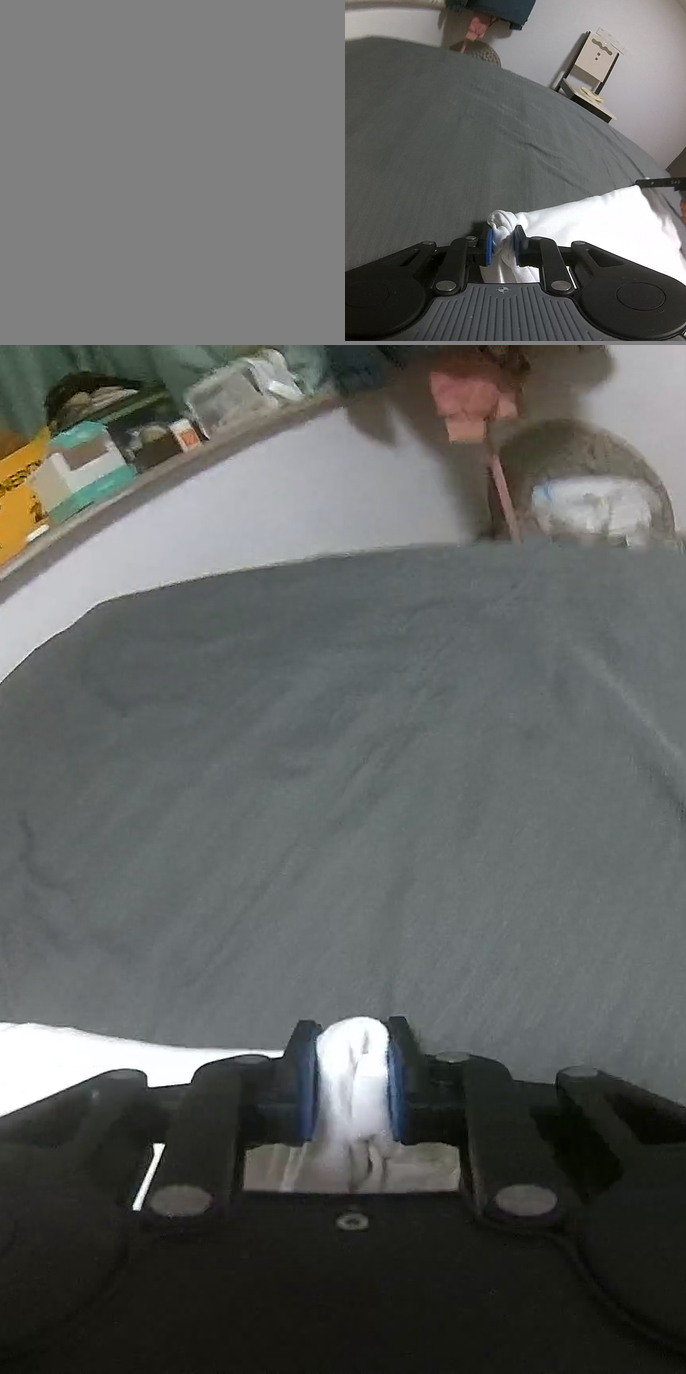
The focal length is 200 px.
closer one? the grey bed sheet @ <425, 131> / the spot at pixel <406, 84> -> the grey bed sheet @ <425, 131>
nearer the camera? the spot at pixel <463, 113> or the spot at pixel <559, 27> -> the spot at pixel <463, 113>
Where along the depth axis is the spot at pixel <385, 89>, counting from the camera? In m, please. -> about 0.187 m
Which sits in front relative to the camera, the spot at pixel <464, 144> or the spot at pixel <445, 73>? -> the spot at pixel <464, 144>
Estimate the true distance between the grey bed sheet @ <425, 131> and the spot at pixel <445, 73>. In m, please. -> about 0.174 m
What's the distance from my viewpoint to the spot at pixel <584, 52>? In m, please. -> about 1.351 m
